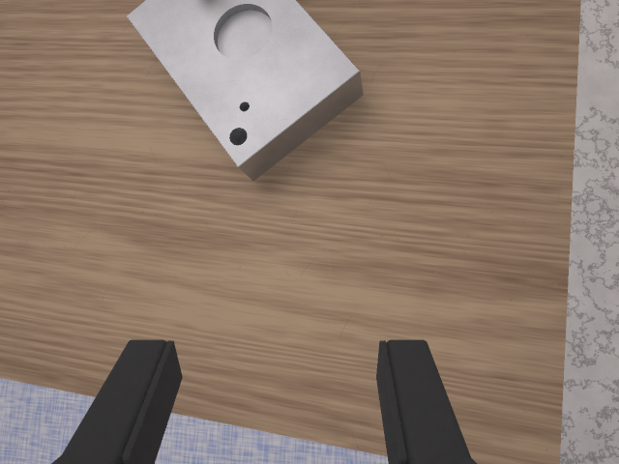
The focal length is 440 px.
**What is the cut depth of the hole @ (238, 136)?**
About 2.0 cm.

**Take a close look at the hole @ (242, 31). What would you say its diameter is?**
About 4.7 cm.

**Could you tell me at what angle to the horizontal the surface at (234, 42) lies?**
About 0 deg.

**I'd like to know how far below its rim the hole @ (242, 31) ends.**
About 0.8 cm.

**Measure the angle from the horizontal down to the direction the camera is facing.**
About 75 deg.

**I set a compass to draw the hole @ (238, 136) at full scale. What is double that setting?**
About 1.4 cm.

